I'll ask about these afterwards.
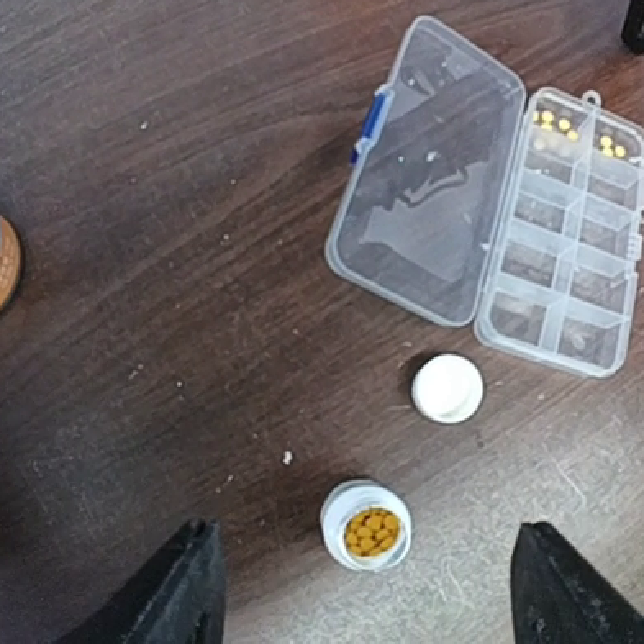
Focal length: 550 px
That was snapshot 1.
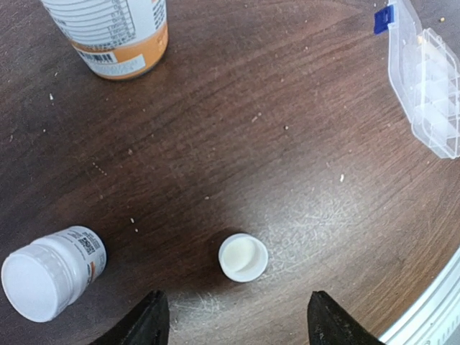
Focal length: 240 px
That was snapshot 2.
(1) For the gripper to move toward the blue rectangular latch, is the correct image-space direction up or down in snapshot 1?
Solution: Up.
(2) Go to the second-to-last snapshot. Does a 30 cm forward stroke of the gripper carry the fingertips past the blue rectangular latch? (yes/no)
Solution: Yes.
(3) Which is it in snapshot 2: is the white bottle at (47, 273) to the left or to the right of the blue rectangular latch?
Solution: Left.
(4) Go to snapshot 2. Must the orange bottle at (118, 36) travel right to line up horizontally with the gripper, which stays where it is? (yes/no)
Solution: Yes.
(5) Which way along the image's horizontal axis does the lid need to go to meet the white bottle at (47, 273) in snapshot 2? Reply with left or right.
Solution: Left.
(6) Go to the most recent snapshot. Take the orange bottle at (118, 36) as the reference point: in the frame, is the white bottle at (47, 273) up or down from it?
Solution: Down.
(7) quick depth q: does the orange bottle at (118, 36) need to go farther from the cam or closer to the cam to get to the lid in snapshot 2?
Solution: Farther.
